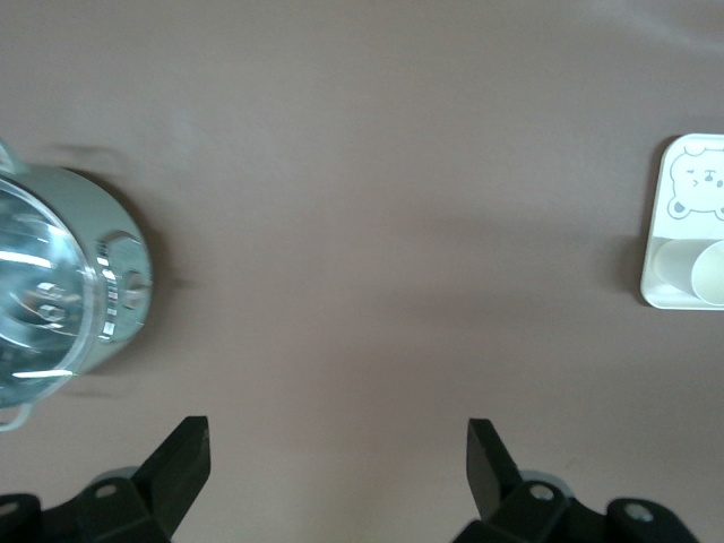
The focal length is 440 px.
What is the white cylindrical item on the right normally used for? It is a cup, normally used for holding drinks.
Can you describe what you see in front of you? I see a plain greyish-beige surface with a pale green, pot-like appliance with a clear lid at the left edge. At the right edge is a white tray with a cartoon bear drawing and a white cup on it. Two dark gripper fingers reach in from the bottom.
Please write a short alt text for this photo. A robot gripper over a plain surface, with a pale green lidded appliance on the left and a white cup on a bear-print tray on the right.
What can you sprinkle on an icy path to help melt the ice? Salt
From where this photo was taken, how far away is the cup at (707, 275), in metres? 0.485 metres
